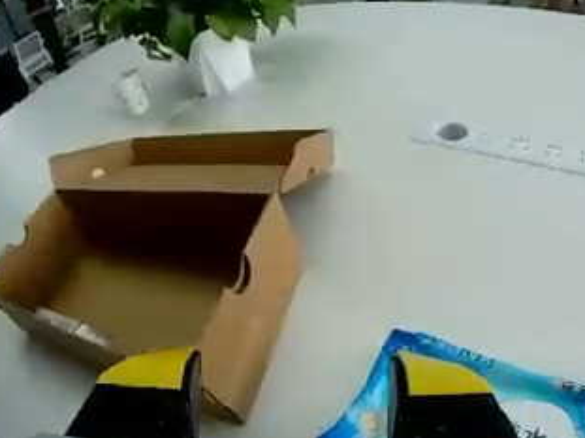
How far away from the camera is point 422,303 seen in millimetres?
301

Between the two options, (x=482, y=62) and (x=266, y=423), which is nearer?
(x=266, y=423)

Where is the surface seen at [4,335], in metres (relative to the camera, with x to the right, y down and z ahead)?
(-0.341, 0.152, 0.373)

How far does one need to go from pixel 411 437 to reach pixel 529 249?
11.52 inches

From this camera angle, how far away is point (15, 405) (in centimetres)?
29.8

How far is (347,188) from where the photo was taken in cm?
42.6

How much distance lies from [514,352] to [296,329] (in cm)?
17.0

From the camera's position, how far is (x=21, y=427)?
10.91 inches

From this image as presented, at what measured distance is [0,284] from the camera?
336mm

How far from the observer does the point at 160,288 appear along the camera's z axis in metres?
0.378

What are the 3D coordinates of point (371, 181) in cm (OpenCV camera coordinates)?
(8.6, -4.0, 42.6)

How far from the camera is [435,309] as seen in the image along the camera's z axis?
294mm

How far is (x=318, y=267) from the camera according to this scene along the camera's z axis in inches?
14.03

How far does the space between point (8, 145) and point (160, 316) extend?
0.915 metres

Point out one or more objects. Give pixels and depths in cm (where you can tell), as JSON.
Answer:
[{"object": "wet wipes", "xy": [508, 403]}, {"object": "shoe box", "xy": [164, 258], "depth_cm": 40.7}]

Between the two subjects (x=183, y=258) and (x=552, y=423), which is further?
(x=183, y=258)

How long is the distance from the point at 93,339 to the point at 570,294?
40.5cm

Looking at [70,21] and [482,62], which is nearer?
[482,62]
